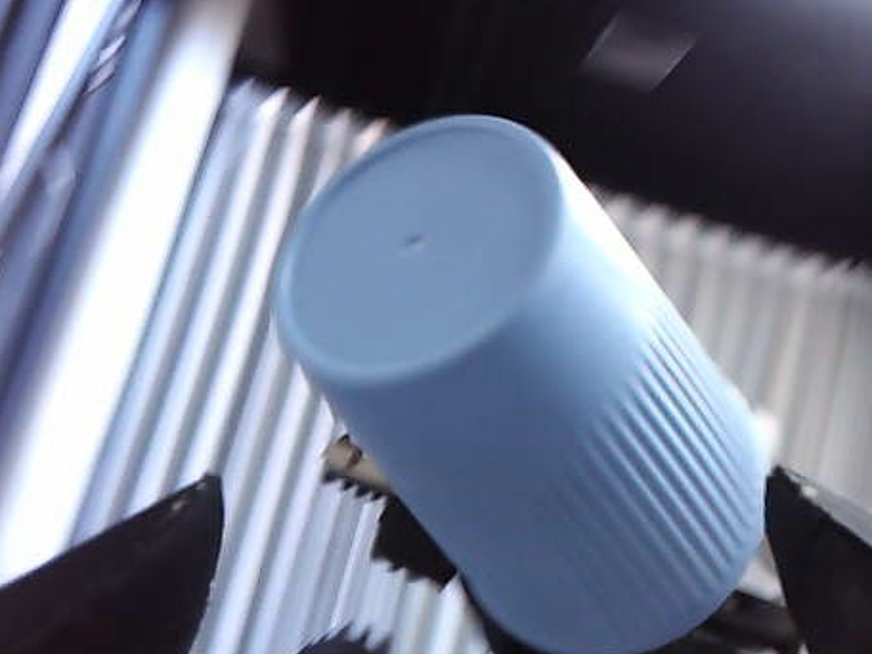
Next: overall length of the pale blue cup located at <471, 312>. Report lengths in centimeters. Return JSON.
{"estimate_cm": 12}

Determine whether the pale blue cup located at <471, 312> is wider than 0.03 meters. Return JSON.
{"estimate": true}

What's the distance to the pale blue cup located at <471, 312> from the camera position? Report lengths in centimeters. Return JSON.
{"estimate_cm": 15}

